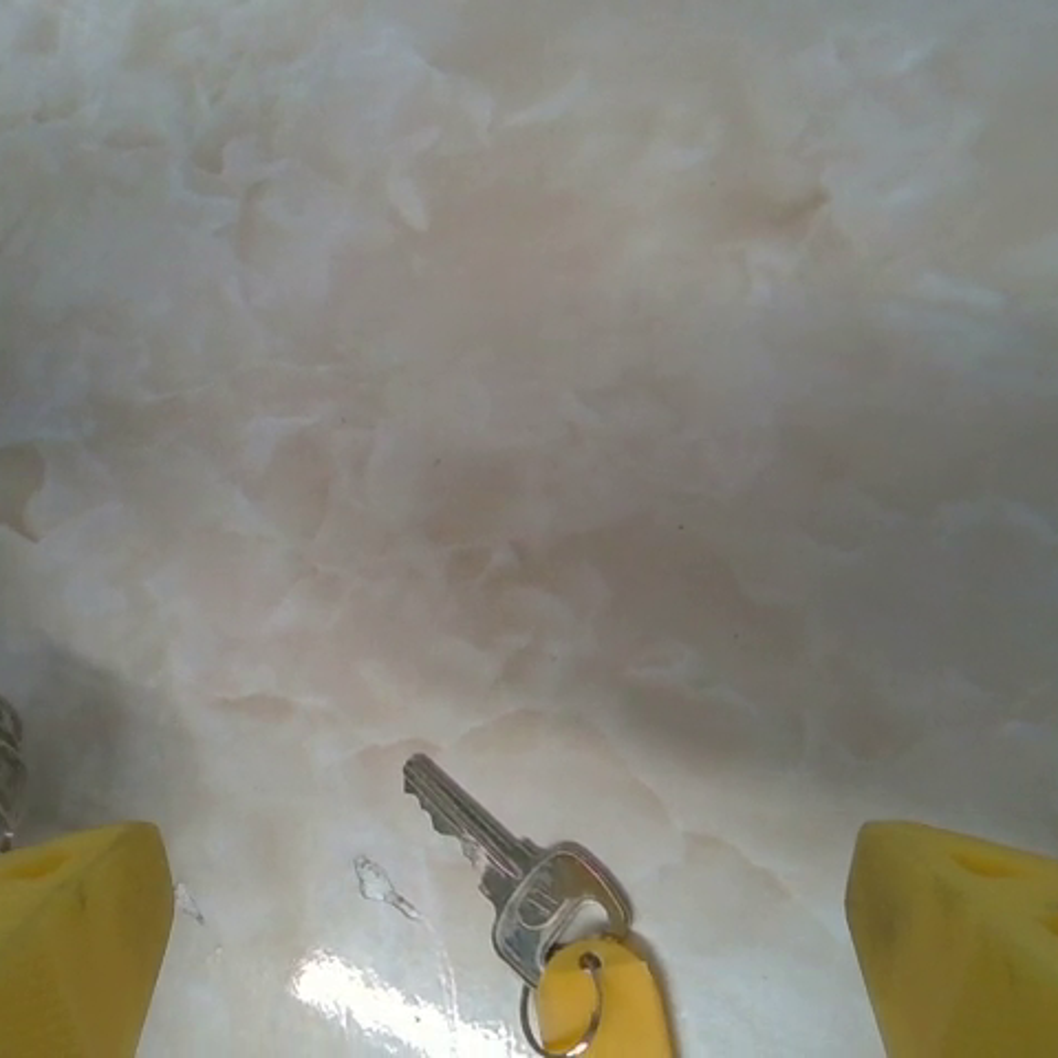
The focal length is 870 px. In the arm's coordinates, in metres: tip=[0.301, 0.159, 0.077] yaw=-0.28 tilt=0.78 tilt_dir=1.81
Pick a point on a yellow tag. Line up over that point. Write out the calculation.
Yellow tag: pixel (633, 1015)
Where the gripper would land: (676, 809)
Error right in the picture ~ -0.008 m
Error up in the picture ~ -0.034 m
Picture right, in the arm's axes = (cos(yaw), sin(yaw)) = (cos(-0.28), sin(-0.28)) = (0.961, -0.276)
Picture up, in the arm's axes = (-sin(yaw), cos(yaw)) = (0.276, 0.961)
Move = error right * picture right + error up * picture up = -0.008 * (0.961, -0.276) + (-0.034) * (0.276, 0.961) = (-0.017, -0.030) m
Target = tip + move = (0.301, 0.159) + (-0.017, -0.030) = (0.284, 0.129) m
Length of the move = sqrt((-0.017)**2 + (-0.030)**2) = 0.034 m
Lined up to begin with (within 0.02 m)? 0.034 >= 0.02, so no
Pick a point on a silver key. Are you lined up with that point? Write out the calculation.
Silver key: pixel (536, 887)
Where the gripper would land: (676, 809)
Error right in the picture ~ -0.027 m
Error up in the picture ~ -0.015 m
Picture right, in the arm's axes = (cos(yaw), sin(yaw)) = (cos(-0.28), sin(-0.28)) = (0.961, -0.276)
Picture up, in the arm's axes = (-sin(yaw), cos(yaw)) = (0.276, 0.961)
Move = error right * picture right + error up * picture up = -0.027 * (0.961, -0.276) + (-0.015) * (0.276, 0.961) = (-0.030, -0.007) m
Target = tip + move = (0.301, 0.159) + (-0.030, -0.007) = (0.271, 0.152) m
Length of the move = sqrt((-0.030)**2 + (-0.007)**2) = 0.031 m
Lined up (within 0.02 m)? 0.031 >= 0.02, so no
